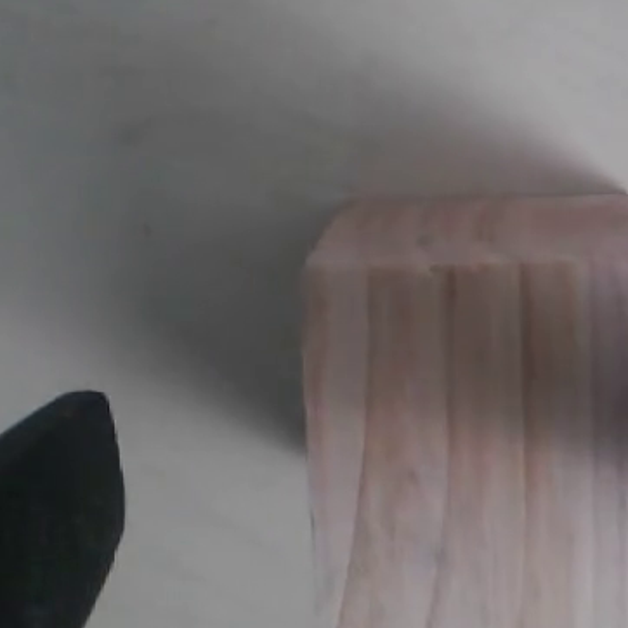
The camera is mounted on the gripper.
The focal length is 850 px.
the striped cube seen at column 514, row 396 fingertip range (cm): 1.1
